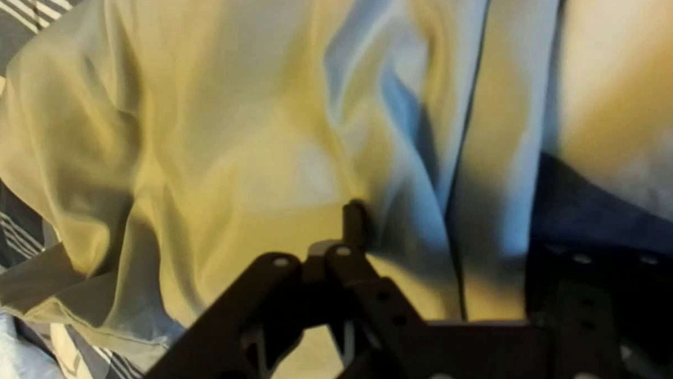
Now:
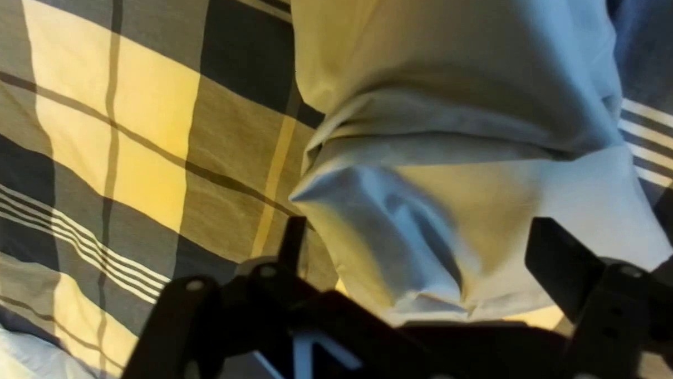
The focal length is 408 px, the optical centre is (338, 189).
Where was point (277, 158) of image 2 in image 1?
hidden
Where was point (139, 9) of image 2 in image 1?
hidden
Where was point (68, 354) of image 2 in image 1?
[62, 374]
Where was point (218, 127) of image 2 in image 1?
hidden
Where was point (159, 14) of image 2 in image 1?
hidden
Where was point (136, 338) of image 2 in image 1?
out of view
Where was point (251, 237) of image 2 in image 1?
hidden
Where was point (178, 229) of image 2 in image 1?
hidden
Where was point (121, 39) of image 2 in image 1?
hidden
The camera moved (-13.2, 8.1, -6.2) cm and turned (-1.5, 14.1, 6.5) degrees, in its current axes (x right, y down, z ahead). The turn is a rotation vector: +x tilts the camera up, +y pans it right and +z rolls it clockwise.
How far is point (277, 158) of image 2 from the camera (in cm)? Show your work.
Same point in image 1: hidden, so can't triangulate
Depth ≈ 31.4 cm
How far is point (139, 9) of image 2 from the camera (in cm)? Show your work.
Same point in image 1: hidden, so can't triangulate
Depth ≈ 30.4 cm
